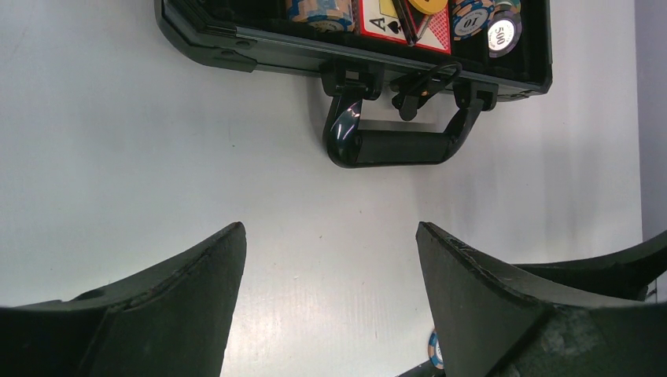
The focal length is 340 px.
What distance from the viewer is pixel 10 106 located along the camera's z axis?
0.476ft

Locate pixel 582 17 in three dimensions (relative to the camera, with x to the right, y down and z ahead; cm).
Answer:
(34.2, -23.9, 46.3)

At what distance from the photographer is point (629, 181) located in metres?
0.56

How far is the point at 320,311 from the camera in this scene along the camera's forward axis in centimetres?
22.9

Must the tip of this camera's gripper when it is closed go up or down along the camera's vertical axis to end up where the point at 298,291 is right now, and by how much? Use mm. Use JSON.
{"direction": "down", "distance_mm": 49}

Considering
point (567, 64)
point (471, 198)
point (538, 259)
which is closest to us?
point (471, 198)

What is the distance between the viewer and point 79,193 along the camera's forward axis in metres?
0.16

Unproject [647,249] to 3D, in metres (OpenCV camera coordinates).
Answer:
(0.196, 0.037, 0.210)

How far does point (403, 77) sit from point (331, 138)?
66 millimetres

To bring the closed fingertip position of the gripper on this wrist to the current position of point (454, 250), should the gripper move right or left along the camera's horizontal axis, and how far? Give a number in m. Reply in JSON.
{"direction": "right", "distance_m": 0.039}

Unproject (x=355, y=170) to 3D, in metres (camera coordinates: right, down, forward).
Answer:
(0.015, -0.014, 0.247)

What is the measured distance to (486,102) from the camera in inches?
10.56

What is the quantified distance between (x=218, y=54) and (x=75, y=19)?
0.216 feet

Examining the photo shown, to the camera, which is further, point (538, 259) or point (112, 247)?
point (538, 259)

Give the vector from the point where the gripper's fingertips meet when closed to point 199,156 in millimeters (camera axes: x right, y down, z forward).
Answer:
(-74, -36, 38)

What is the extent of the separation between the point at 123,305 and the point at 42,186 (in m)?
0.13

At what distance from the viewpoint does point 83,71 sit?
0.16 metres

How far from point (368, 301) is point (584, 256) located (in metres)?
0.38

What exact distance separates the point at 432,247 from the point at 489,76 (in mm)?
183

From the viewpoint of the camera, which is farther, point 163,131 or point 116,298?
point 163,131

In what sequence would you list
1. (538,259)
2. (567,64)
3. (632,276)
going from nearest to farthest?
(632,276), (538,259), (567,64)

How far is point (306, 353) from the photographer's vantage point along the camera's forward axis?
223 millimetres

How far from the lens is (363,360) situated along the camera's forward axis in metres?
0.25

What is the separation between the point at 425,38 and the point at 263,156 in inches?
5.75

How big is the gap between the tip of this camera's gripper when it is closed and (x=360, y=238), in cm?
10.3

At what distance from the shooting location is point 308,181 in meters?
0.23

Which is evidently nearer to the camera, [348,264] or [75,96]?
[75,96]
